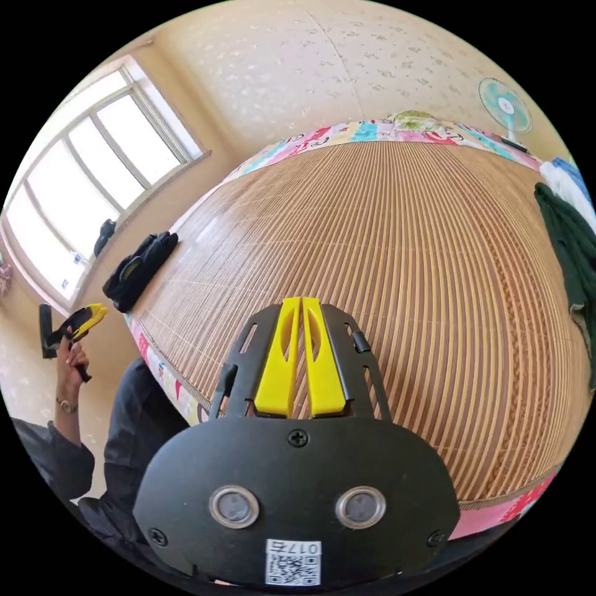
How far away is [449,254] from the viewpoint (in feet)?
0.531

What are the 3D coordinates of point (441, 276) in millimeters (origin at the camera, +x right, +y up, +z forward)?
(158, 29, 155)

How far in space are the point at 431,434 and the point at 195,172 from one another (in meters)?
2.096

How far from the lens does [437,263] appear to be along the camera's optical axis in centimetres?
16.4

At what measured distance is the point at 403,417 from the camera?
0.359 feet

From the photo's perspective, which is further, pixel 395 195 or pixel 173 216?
pixel 173 216

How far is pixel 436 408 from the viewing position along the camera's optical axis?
10.1 cm

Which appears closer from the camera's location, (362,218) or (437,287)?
(437,287)

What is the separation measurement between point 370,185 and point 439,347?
333 millimetres

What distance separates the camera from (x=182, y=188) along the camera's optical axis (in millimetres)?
1202

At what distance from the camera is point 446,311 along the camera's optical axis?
0.136m

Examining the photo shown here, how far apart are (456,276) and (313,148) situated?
0.909m

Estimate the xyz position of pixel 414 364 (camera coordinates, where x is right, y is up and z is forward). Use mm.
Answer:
(100, -54, 128)

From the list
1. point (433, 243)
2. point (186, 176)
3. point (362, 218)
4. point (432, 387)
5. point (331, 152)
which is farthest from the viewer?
point (186, 176)

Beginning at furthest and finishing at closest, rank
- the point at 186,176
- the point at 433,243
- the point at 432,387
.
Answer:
the point at 186,176, the point at 433,243, the point at 432,387

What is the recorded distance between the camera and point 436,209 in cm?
20.5

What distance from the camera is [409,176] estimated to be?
280 millimetres

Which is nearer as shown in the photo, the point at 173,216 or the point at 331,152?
the point at 331,152

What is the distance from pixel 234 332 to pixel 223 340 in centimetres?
2.1

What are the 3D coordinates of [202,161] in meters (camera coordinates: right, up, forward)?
(-0.960, 1.389, 1.225)

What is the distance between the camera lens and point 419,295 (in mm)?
157

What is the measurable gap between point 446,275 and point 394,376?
0.413ft

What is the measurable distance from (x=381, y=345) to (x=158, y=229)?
1.804m
